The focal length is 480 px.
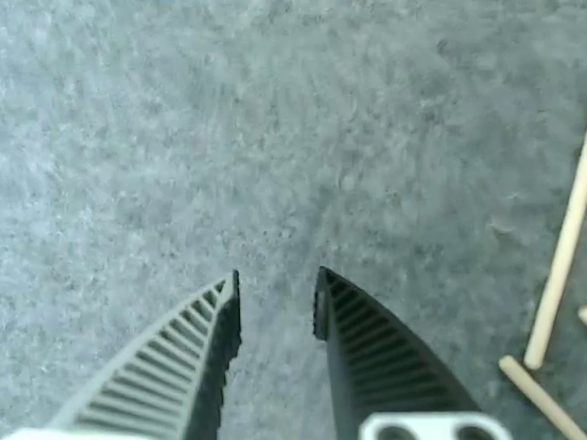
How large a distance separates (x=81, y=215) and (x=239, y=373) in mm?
86

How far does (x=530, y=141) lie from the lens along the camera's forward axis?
19.0cm

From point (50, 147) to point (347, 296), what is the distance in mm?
138

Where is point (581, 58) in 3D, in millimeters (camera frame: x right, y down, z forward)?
(115, -65, 195)

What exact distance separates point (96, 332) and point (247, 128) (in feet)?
0.317

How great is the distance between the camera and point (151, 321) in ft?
0.588

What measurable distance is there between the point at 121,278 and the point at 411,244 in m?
0.111

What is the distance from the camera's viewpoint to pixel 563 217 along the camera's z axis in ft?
0.610

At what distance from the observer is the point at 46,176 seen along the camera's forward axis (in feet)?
0.613

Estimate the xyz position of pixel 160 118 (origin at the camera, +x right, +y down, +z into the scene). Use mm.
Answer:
(-53, -41, 190)

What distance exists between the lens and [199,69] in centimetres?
19.3

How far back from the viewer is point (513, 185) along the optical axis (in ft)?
0.614

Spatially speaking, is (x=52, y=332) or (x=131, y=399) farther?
(x=52, y=332)

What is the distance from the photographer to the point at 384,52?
193 mm

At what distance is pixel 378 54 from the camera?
19.3 cm

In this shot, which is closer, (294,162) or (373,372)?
(373,372)

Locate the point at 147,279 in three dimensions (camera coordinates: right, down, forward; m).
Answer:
(-0.056, 0.023, 0.181)

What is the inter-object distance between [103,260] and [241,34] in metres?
0.106

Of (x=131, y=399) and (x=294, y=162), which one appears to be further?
(x=294, y=162)

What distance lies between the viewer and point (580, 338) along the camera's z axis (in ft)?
0.590

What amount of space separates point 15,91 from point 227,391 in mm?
146
